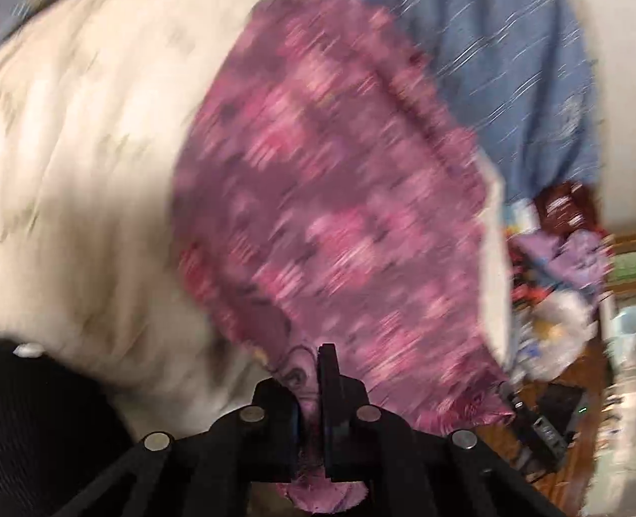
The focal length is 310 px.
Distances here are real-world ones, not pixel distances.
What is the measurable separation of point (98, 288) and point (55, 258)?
0.02 meters

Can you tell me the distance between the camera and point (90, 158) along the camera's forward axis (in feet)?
0.33

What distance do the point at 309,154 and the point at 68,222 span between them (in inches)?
5.34

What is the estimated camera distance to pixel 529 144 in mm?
581

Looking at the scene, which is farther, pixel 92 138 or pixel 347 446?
pixel 92 138

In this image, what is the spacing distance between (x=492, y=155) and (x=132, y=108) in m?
0.72

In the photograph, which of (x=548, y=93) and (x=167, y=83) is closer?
(x=167, y=83)

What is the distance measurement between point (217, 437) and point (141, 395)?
0.08 metres

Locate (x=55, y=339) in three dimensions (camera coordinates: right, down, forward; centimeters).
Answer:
(-10.3, 3.0, 8.6)

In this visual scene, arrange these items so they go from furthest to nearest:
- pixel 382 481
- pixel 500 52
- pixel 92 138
pixel 500 52, pixel 92 138, pixel 382 481

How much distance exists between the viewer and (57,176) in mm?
91

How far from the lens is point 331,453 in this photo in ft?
0.22

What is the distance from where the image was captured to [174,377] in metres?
0.12

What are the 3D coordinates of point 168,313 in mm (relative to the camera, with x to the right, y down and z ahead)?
(-66, 24, 125)

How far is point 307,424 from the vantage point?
82mm

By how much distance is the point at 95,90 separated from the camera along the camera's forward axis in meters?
0.10

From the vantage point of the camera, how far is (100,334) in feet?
0.33

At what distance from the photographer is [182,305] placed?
0.13 meters

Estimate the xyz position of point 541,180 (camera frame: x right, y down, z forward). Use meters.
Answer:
(0.608, -0.222, 0.669)

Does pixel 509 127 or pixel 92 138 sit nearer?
pixel 92 138

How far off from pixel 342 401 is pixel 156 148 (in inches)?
5.14

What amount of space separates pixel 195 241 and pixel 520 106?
27.22 inches

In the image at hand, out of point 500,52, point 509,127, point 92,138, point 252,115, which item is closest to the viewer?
point 92,138
